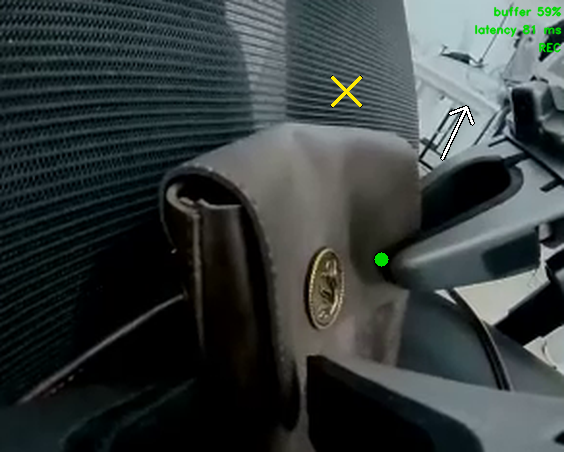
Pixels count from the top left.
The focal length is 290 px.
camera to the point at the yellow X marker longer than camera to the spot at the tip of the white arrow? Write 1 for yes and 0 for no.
0
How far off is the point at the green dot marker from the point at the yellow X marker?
roughly 0.121 metres
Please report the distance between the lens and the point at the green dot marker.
roughly 0.139 metres
